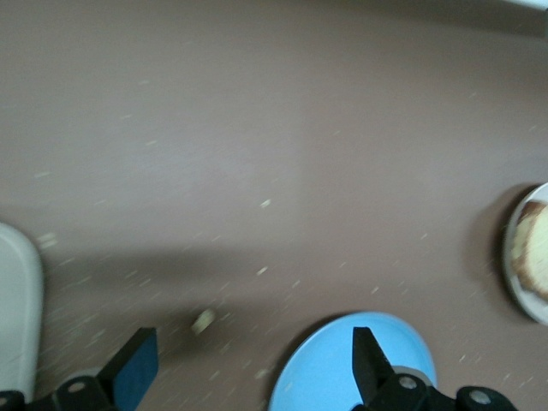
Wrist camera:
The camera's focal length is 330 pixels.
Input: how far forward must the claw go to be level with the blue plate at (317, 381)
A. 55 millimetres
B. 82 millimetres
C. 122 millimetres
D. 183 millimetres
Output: D.
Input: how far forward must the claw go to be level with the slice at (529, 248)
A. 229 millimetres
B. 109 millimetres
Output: A.
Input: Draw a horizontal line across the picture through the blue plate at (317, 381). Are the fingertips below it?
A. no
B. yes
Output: A.
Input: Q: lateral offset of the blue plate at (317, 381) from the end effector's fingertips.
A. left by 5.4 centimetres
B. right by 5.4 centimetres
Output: B.
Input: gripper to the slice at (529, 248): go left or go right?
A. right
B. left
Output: A.
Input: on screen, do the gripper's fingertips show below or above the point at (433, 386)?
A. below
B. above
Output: B.
